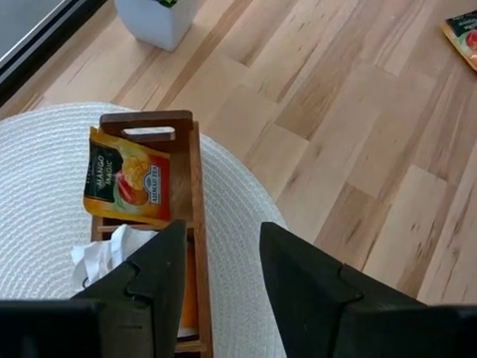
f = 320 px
The separation between the fingertips and the mango sachet measures 15.1 cm.
